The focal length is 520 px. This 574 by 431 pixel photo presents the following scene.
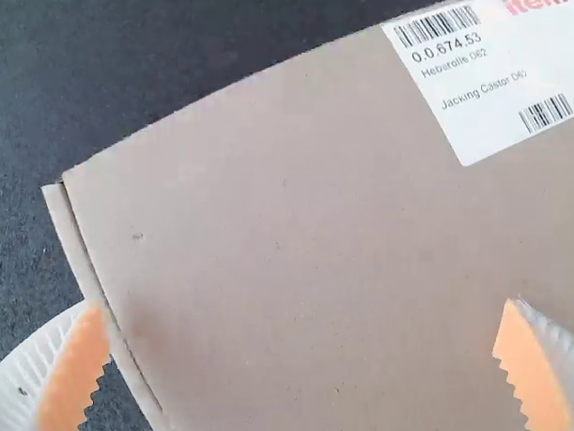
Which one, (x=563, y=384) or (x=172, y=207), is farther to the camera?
(x=172, y=207)

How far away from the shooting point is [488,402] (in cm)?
12.6

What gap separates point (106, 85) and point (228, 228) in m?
0.130

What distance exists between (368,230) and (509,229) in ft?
0.131

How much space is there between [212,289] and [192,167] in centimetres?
3.3

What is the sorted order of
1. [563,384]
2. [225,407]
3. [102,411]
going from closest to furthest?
1. [563,384]
2. [225,407]
3. [102,411]

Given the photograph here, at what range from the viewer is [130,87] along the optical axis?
0.223 m

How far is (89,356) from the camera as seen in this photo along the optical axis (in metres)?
0.114

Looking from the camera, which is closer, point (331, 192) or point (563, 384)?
point (563, 384)

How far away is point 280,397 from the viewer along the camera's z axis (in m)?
0.130

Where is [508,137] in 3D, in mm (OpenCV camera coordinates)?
(63, -22, 134)

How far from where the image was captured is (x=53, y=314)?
21.0 cm

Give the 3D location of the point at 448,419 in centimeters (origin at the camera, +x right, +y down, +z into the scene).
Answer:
(4.4, 5.6, 12.6)

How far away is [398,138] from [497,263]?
0.142 ft

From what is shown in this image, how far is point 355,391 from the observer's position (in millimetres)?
129

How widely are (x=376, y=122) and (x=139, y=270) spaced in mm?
76

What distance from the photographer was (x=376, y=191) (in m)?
0.135

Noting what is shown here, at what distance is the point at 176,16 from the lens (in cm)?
22.8

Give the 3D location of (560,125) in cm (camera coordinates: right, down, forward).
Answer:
(8.1, -2.7, 13.4)

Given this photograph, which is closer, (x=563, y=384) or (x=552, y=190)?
(x=563, y=384)

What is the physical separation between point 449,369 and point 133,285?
0.089 m

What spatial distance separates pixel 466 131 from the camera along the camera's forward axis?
0.443ft

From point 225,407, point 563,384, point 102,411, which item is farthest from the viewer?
point 102,411
